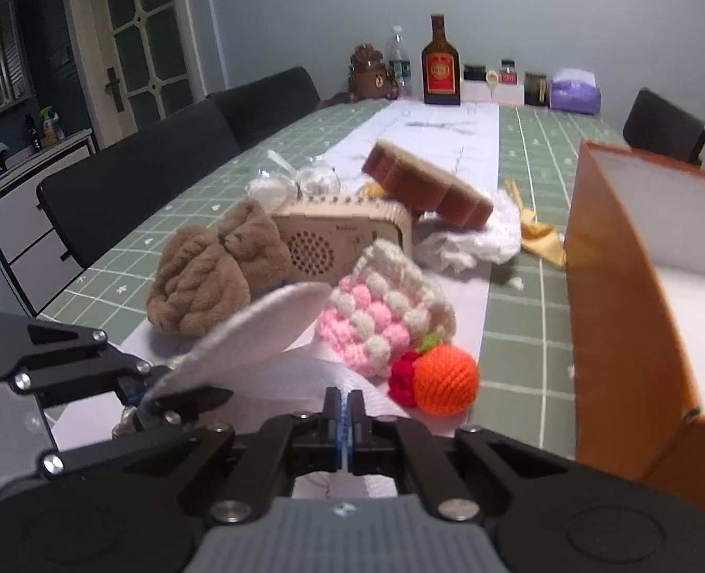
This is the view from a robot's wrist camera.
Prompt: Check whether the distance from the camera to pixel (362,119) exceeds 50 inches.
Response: Nope.

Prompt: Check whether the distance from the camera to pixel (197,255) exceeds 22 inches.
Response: Nope.

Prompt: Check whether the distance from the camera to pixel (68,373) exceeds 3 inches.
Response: Yep.

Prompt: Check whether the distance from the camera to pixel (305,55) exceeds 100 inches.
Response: Nope.

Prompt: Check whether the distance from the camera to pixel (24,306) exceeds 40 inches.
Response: Yep.

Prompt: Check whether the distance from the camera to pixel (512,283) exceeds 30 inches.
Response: Nope.

